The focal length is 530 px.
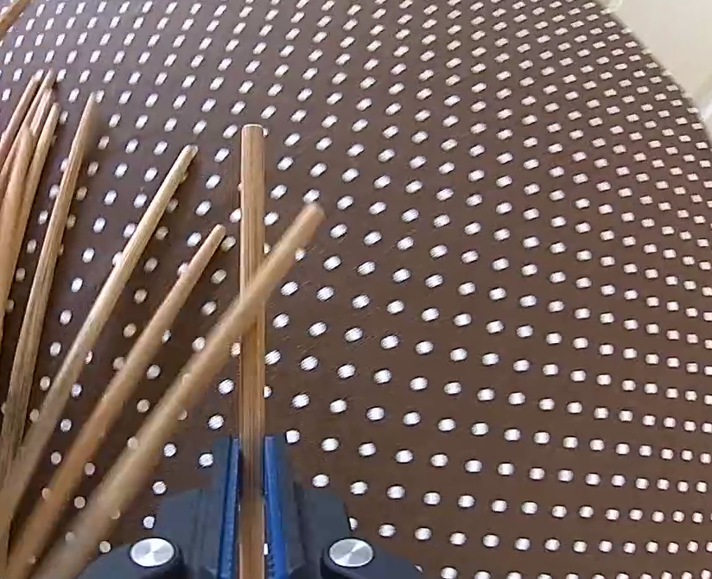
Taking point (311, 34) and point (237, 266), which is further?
point (311, 34)

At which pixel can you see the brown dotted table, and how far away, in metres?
(464,215), 0.186 metres

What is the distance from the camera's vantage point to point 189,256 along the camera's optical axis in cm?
16.7

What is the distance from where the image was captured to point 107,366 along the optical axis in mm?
150

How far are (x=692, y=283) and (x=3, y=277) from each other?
262mm

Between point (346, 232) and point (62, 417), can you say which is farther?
point (346, 232)

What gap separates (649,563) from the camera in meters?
0.151

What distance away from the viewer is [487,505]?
5.98 inches

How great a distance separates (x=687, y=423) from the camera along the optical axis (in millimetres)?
173

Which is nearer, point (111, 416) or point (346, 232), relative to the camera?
point (111, 416)

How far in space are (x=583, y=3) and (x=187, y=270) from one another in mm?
255

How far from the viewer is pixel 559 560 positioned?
14.8 cm

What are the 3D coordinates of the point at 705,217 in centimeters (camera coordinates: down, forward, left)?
(-3.5, 20.7, -16.3)

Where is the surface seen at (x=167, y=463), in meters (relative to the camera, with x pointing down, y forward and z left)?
(0.051, 0.143, 0.054)

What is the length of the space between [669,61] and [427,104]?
86.4 cm

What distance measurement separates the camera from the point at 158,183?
174 millimetres

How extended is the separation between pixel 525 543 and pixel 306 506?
3.70 inches

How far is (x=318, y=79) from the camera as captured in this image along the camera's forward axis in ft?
0.654
